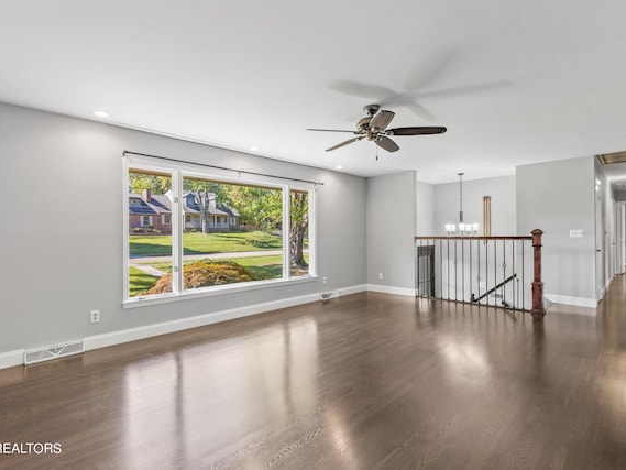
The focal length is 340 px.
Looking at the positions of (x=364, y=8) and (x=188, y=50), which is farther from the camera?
(x=188, y=50)

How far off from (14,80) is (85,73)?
2.28 feet

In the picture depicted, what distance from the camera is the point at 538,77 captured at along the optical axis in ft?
9.19

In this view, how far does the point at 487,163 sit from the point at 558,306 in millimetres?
2757

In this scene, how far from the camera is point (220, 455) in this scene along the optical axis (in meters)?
1.96

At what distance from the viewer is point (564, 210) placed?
230 inches

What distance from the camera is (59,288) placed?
3.62 metres

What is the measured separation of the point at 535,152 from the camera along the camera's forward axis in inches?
212

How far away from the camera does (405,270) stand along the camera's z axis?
22.8ft

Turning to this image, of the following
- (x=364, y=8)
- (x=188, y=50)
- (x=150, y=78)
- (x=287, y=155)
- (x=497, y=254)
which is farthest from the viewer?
(x=497, y=254)

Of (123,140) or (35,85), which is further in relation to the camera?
(123,140)

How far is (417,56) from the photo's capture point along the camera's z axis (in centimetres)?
250

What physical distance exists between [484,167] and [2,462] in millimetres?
7594

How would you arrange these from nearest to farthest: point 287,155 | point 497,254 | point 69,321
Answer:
1. point 69,321
2. point 287,155
3. point 497,254

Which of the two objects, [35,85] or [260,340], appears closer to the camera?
[35,85]

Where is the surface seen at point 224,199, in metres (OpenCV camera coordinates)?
(-1.36, -0.55, 5.25)

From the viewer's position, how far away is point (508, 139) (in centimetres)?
467

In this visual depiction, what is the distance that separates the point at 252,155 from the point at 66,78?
2.84 meters

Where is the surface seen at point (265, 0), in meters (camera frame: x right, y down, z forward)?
(-0.27, -1.32, 1.91)

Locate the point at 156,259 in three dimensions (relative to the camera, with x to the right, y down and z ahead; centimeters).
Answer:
(-205, 32, 447)

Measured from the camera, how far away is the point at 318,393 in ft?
8.96

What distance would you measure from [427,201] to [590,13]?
7.35 metres

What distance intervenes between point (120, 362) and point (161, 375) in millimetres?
635
